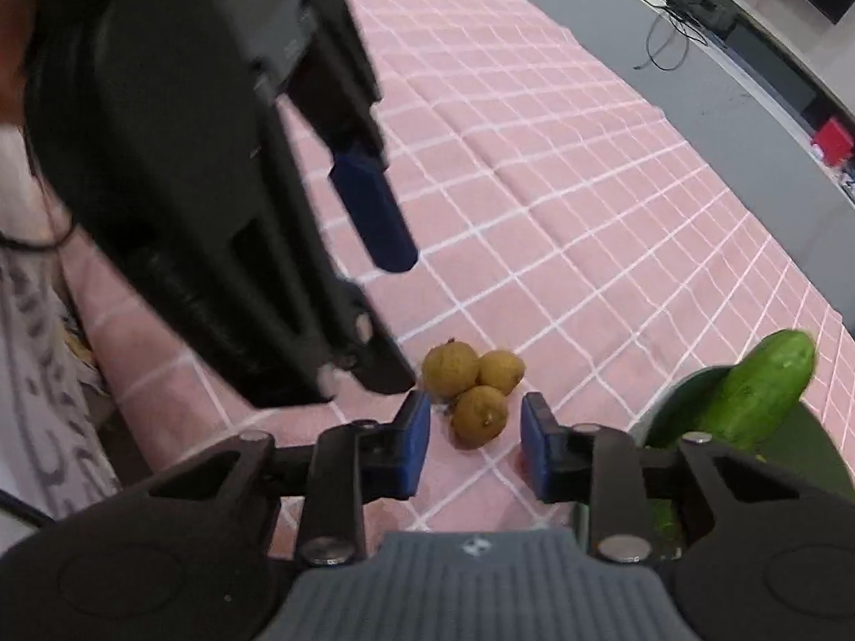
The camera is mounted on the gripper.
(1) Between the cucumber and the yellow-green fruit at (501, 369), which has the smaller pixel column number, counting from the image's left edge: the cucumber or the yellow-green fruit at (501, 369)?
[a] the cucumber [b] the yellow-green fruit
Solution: b
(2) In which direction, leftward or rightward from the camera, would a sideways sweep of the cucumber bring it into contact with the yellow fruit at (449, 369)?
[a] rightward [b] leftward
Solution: b
